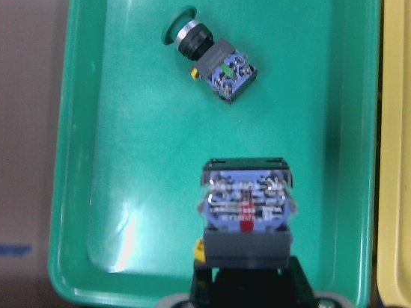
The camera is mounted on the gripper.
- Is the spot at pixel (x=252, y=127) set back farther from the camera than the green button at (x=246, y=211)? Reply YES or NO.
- YES
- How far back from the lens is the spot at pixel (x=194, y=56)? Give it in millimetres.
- 279 millimetres
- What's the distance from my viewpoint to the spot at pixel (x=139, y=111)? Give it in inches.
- 12.0 inches
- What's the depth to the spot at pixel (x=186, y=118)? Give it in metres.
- 0.299 metres
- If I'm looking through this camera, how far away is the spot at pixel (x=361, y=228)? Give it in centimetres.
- 25.5 centimetres
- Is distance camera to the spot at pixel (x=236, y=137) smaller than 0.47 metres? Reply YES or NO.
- YES
